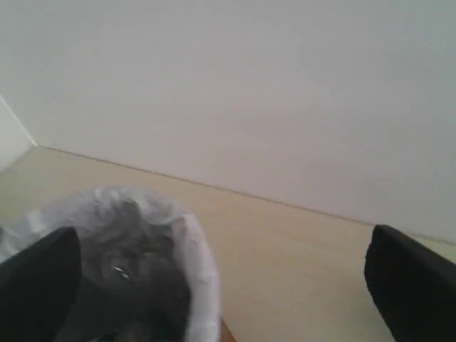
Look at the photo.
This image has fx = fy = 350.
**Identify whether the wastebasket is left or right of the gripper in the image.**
left

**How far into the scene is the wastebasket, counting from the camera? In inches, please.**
12.8 inches

